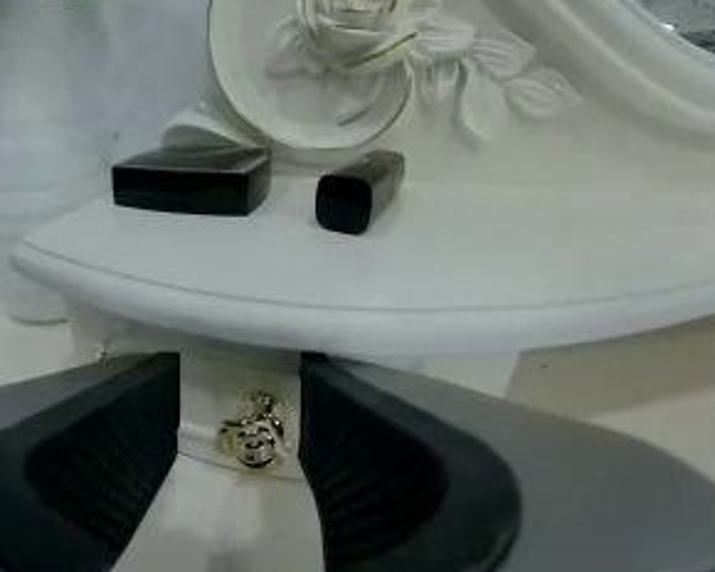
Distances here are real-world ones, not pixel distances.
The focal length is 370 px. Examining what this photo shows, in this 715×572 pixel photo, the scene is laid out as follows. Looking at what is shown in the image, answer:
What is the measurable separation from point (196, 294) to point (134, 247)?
0.120ft

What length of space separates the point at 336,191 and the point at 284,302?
0.05m

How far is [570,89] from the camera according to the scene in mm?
192

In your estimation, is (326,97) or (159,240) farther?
(326,97)

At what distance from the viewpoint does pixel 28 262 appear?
9.5 centimetres

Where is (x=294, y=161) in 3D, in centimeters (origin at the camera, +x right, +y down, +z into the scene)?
(-3.2, -6.7, 19.3)

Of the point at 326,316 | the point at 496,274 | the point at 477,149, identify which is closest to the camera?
the point at 326,316

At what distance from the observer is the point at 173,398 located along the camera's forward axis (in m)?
0.10

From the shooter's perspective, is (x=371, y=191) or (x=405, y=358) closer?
(x=405, y=358)

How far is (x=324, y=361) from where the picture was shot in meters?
0.10

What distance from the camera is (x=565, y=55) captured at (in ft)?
0.59

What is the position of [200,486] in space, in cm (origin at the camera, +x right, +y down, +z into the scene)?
(-5.6, 8.4, 14.1)

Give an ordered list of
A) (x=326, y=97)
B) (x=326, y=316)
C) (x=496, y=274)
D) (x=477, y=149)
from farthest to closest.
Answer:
(x=477, y=149) > (x=326, y=97) > (x=496, y=274) > (x=326, y=316)

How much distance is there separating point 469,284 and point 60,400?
10.7cm

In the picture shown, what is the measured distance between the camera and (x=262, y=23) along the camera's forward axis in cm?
16.0

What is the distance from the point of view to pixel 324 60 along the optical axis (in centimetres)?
16.9

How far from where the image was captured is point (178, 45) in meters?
0.19

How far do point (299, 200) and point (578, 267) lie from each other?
110mm

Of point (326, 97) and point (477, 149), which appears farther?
point (477, 149)

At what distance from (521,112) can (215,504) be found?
23.8cm

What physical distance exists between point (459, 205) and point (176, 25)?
0.21 metres

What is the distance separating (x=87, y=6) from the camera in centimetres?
14.9

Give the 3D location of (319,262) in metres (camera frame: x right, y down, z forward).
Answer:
(-0.012, -0.007, 0.118)
